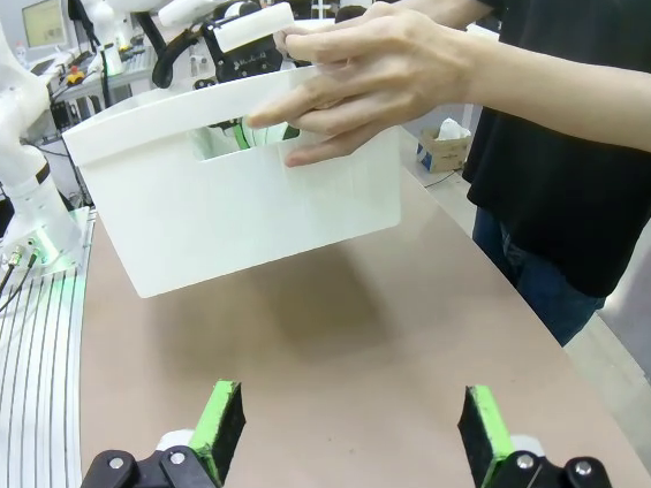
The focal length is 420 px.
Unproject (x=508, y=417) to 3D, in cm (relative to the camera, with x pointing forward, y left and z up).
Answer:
(40.0, -20.6, -19.1)

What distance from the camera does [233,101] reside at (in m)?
0.297

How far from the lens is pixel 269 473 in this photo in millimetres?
366

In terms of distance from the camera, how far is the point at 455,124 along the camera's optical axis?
248.9 centimetres

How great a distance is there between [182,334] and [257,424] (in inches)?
6.47

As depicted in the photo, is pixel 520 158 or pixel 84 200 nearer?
pixel 520 158

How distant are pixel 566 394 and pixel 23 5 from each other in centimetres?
425.3

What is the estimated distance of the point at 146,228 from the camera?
33.2 cm

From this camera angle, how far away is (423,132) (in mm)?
2509

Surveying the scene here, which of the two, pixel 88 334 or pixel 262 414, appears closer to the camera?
pixel 262 414

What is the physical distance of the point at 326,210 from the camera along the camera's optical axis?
379 mm

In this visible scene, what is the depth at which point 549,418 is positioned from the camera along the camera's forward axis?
39.3cm

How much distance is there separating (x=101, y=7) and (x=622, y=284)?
3.243m

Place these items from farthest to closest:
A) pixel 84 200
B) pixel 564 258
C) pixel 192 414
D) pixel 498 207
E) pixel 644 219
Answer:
pixel 84 200 → pixel 498 207 → pixel 564 258 → pixel 644 219 → pixel 192 414

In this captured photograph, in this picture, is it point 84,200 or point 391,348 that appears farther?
point 84,200

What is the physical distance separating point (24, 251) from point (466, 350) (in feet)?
2.993

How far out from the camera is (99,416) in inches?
15.96

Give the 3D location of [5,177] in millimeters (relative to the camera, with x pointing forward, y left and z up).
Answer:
(671, 670, 152)

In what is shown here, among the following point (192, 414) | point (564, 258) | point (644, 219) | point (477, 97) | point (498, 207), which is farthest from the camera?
point (498, 207)

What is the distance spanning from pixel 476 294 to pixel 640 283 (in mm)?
1956

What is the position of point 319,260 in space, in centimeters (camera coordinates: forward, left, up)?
(59.8, 0.8, -2.4)

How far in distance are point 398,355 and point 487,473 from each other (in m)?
0.390

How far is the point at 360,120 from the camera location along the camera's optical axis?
0.908ft
